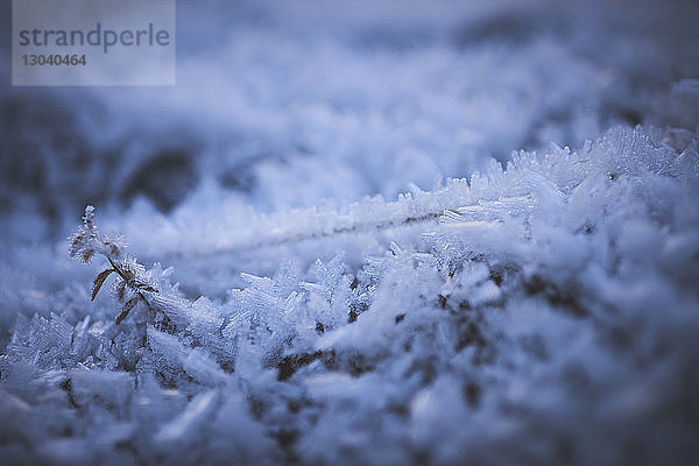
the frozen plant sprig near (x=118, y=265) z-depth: 145 mm
